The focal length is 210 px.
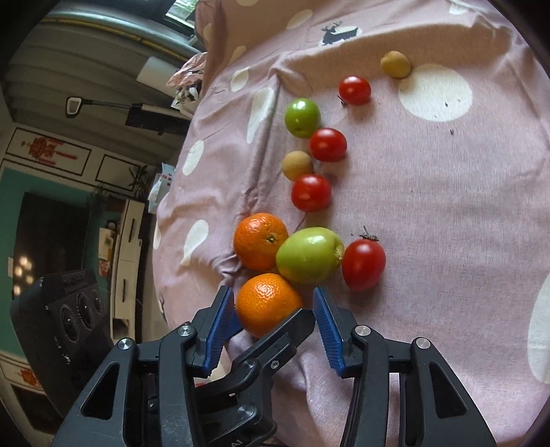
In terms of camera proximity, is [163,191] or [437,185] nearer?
[437,185]

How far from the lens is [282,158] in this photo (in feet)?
0.624

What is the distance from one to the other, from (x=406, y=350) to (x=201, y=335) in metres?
0.081

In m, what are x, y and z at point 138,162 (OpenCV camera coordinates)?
(-1.506, -0.812, 1.903)

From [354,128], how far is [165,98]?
1.356 meters

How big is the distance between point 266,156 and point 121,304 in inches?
82.94

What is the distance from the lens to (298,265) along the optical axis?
0.409 ft

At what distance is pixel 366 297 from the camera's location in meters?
0.118

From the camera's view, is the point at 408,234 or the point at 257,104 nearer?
the point at 408,234

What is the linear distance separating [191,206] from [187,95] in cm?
48.0

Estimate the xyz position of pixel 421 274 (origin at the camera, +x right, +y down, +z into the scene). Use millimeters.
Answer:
(83, 22, 98)

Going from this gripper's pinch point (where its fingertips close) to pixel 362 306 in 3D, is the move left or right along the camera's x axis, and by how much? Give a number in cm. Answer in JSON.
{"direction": "right", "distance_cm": 5.3}

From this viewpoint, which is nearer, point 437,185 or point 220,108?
point 437,185

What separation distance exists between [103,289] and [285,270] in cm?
226.0

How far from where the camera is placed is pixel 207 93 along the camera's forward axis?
40.1 cm

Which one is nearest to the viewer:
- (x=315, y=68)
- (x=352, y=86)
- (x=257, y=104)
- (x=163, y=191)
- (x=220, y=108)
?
(x=352, y=86)

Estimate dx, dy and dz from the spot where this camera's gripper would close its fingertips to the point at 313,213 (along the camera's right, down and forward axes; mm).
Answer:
(29, -54, 32)

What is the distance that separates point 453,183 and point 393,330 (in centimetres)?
9.6

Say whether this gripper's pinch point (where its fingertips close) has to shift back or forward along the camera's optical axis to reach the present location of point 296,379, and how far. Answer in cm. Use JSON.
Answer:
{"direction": "back", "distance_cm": 2.8}

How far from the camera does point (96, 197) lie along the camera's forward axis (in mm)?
1521

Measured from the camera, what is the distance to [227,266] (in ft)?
0.551

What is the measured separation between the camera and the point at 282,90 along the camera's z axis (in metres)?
0.193

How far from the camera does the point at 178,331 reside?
0.234ft

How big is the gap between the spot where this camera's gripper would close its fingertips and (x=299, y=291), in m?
0.025

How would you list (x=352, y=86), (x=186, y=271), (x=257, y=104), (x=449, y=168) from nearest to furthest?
(x=449, y=168), (x=352, y=86), (x=257, y=104), (x=186, y=271)

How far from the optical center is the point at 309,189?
0.143 m

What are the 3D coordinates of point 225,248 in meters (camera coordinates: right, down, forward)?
(-0.042, 0.010, 0.178)
